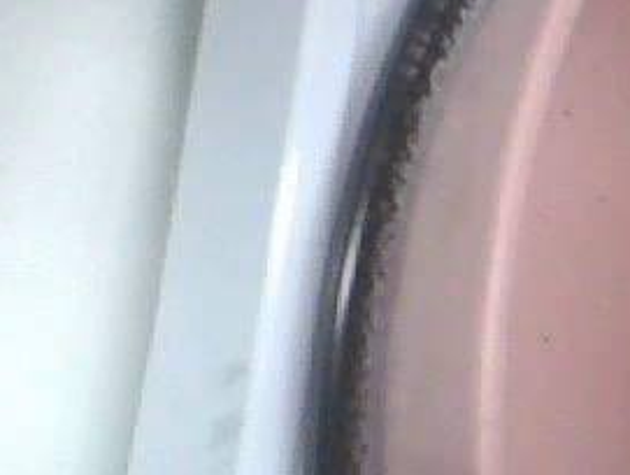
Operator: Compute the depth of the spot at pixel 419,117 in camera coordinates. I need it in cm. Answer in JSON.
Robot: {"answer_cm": 14.1}
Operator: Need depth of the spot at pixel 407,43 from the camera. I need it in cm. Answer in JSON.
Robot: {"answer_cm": 14.9}
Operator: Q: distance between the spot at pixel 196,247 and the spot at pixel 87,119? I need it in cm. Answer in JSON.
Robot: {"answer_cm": 3.5}
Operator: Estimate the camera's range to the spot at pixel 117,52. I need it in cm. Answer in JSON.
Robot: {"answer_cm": 18.3}
